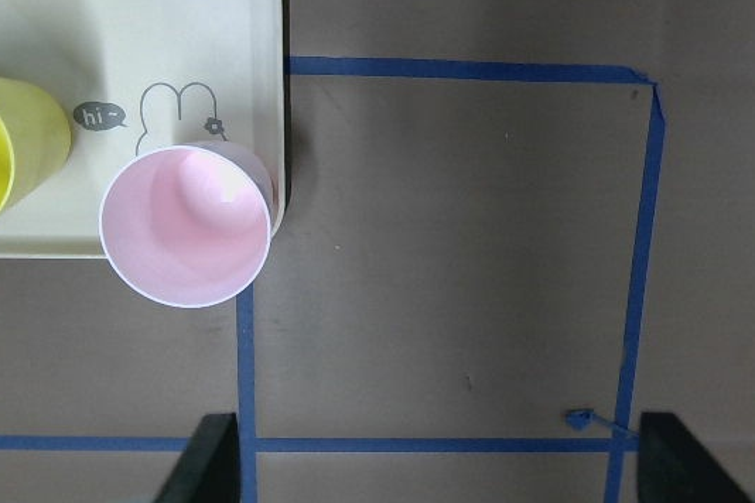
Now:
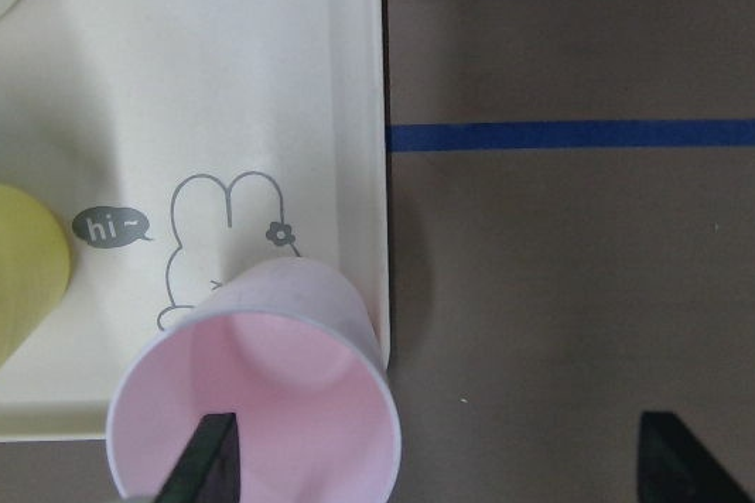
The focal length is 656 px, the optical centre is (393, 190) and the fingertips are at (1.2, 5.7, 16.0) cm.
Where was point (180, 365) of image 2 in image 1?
[143, 187]
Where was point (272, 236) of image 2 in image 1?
[208, 127]
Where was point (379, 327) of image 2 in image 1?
[277, 189]
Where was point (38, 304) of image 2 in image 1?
[51, 159]
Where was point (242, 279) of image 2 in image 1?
[185, 144]
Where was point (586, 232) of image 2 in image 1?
[420, 134]
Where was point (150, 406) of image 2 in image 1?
[123, 213]
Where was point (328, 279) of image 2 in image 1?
[245, 154]
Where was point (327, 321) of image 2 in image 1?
[240, 166]
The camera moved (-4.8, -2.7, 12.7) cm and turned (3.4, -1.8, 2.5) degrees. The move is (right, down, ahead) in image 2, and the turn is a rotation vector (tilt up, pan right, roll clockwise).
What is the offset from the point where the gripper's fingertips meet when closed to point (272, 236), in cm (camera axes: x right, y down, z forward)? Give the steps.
Same point in image 1: (208, 127)
Lens distortion: small
With the camera's turn undone = (208, 127) rotated by (-3.4, 1.8, -2.5) degrees = (229, 174)
Disparity in y = 174 - 236 = -62 px
Pixels from centre = 174 - 190 = -16 px
Depth = (focal length × move down - pixels from centre × move ahead) / disparity = (656 × (-2.7) - (-16) × 12.7) / (-62) = (-1771.2 - (-203.2)) / (-62) = -1568 / (-62) = 25.3 cm
Right of the camera = (x - centre x) × depth / focal length = (272 - 393) × 25.3 / 656 = -4.7 cm
Down from the camera = (y - centre y) × depth / focal length = (236 - 190) × 25.3 / 656 = 1.8 cm
From the fingertips = (right, down, depth) - fingertips = (-4.7, 1.8, 25.3) - (1.2, 5.7, 16.0) = (-5.9, -3.9, 9.3) cm
Between the fingers? no
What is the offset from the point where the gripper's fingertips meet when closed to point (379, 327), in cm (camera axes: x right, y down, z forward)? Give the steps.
Same point in image 1: (277, 189)
Lens distortion: small
With the camera's turn undone = (277, 189) rotated by (-3.4, 1.8, -2.5) degrees = (299, 232)
Disparity in y = 232 - 327 = -95 px
Pixels from centre = 232 - 190 = 42 px
Depth = (focal length × move down - pixels from centre × move ahead) / disparity = (656 × (-2.7) - 42 × 12.7) / (-95) = (-1771.2 - 533.4) / (-95) = -2304.6 / (-95) = 24.3 cm
Right of the camera = (x - centre x) × depth / focal length = (379 - 393) × 24.3 / 656 = -0.5 cm
Down from the camera = (y - centre y) × depth / focal length = (327 - 190) × 24.3 / 656 = 5.1 cm
From the fingertips = (right, down, depth) - fingertips = (-0.5, 5.1, 24.3) - (1.2, 5.7, 16.0) = (-1.7, -0.6, 8.3) cm
Between the fingers? no
